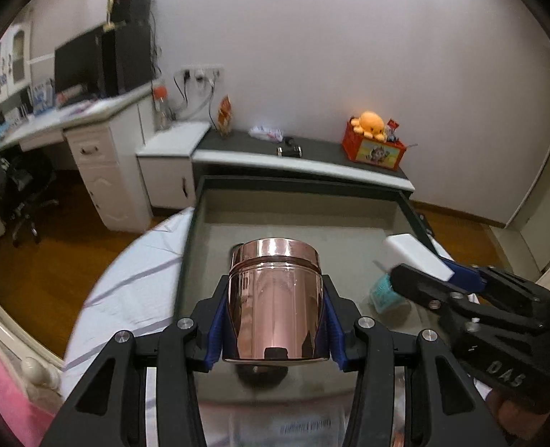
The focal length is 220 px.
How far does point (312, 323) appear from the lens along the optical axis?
8.0cm

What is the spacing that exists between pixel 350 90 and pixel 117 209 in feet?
4.731

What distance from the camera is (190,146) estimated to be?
0.976 metres

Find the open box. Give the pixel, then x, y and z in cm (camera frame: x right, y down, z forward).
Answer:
(303, 183), at (3.6, -5.1, 27.6)

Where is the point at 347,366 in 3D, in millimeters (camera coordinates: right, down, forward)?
(26, 52, 65)

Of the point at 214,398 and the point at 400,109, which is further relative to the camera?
the point at 400,109

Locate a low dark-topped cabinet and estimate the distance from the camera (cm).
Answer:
[314, 156], 110.0 cm

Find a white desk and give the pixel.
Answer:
(63, 131)

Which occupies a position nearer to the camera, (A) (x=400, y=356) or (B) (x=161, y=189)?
(A) (x=400, y=356)

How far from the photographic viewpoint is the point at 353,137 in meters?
1.090

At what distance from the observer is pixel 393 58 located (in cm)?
85.8

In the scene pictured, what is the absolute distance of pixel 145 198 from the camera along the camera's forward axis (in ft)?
3.559

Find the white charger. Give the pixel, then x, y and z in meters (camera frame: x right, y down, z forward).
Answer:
(416,257), at (0.089, 0.021, 0.118)

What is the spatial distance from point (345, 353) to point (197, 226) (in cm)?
19.7

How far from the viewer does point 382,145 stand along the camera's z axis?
105.2cm

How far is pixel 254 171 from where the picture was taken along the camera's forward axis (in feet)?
3.353

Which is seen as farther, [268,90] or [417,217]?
[268,90]

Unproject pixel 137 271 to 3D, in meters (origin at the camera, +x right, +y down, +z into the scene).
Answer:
(-0.157, 0.055, 0.214)

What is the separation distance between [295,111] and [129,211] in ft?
3.499

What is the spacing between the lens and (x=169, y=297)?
0.202 m

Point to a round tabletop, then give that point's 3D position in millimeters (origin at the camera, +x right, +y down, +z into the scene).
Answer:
(135, 293), at (-150, 75, 195)

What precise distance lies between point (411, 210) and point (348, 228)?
97mm
